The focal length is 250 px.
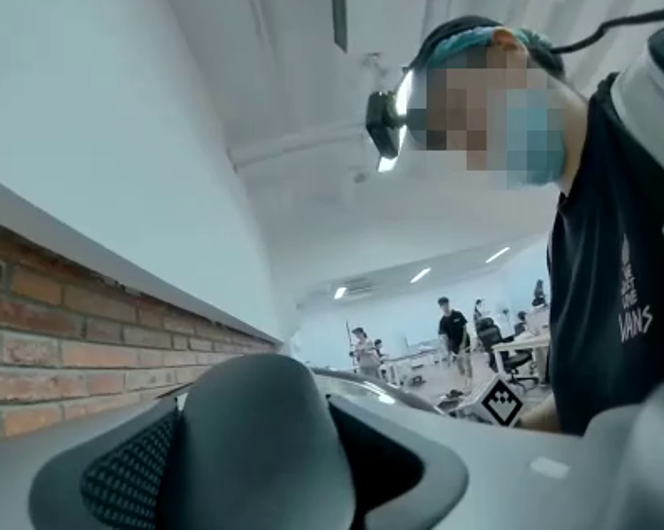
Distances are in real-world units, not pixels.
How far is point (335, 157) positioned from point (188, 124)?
6.344 feet

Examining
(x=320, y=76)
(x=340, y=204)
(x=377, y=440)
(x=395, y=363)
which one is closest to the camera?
(x=377, y=440)

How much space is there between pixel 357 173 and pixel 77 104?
9.632 ft

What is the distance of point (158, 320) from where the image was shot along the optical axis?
0.622m

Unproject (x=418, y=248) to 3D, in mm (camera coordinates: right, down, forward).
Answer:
(1129, -216, 3385)

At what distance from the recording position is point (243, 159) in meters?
1.928

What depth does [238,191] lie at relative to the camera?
1914 mm

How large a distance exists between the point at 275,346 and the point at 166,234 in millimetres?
2656

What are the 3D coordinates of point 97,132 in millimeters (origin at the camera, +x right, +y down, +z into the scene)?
(-411, -264, 306)

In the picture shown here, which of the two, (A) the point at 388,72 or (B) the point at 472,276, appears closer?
(A) the point at 388,72

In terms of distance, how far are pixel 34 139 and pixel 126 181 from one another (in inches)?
9.12

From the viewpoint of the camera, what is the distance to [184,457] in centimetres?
6.9

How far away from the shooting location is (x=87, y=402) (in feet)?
0.950

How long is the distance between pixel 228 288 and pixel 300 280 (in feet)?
7.413

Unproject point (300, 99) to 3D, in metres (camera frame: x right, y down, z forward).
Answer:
(-0.190, -1.379, 1.913)

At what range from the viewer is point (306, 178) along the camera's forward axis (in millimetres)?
2825

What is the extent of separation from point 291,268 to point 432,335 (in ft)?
10.760

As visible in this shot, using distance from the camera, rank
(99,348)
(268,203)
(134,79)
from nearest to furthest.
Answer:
(99,348) < (134,79) < (268,203)

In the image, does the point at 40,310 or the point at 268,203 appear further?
the point at 268,203

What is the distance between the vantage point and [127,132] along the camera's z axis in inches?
16.29

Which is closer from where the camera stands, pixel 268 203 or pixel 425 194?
pixel 268 203

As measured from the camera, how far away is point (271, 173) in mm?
2572

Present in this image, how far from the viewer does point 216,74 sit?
1444 millimetres
